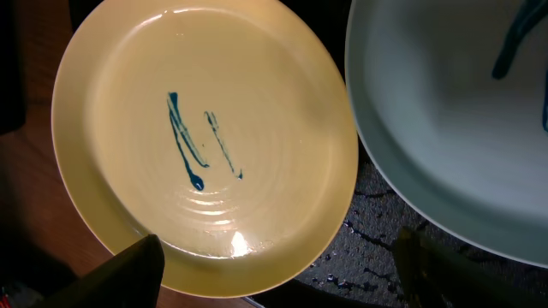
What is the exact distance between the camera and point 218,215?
0.184 meters

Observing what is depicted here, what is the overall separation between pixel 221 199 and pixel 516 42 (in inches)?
6.66

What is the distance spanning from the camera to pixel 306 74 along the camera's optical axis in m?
0.144

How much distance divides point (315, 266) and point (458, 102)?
0.428 feet

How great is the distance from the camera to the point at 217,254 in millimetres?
191

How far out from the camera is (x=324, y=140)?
0.499ft

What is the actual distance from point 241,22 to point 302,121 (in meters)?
0.062

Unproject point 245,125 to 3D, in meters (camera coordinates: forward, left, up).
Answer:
(0.164, 0.015, 0.016)

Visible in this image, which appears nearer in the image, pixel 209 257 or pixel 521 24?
pixel 521 24

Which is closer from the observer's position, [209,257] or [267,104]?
[267,104]

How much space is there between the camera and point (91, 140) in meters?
0.186

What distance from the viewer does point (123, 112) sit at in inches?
7.05

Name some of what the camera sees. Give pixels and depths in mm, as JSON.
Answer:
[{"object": "mint plate", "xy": [445, 128], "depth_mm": 133}]

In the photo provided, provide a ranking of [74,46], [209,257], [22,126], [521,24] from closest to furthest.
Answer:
[521,24] → [74,46] → [209,257] → [22,126]

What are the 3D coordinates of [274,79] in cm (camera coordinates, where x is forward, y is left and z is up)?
(15.2, -0.2, 4.0)

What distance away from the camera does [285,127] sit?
0.158m

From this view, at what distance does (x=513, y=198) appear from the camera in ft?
0.432

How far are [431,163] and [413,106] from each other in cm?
3.0
